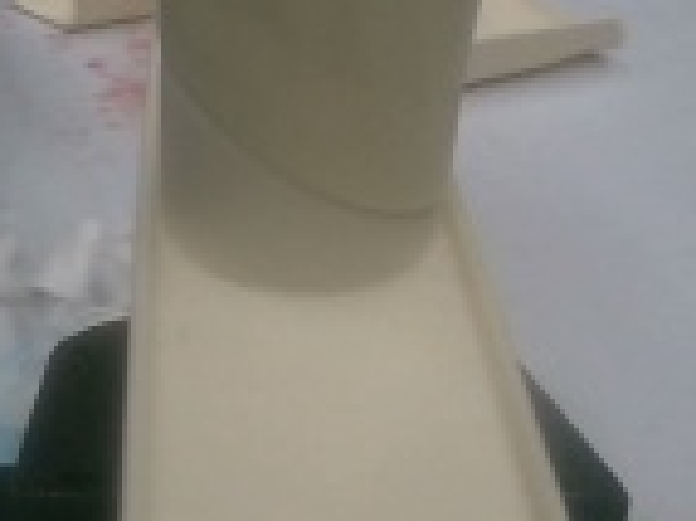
**Question:** Is it pixel column 21, row 65 or pixel column 498, row 455 that's closer to the camera?
**Answer:** Pixel column 498, row 455 is closer.

**Question:** Is it pixel column 464, row 503 or pixel column 586, row 36 that's closer to the camera?
**Answer:** Pixel column 464, row 503 is closer.

**Question:** Is it pixel column 440, row 469 or pixel column 41, row 138 that's closer to the camera?
**Answer:** Pixel column 440, row 469 is closer.

**Question:** So how far away from us is pixel column 197, row 353 in this picture?
**Answer:** 0.087 m, roughly.

**Question:** Give an estimate of the distance between pixel column 41, row 138 and pixel column 464, row 503.
**Answer:** The distance is about 0.249 m.

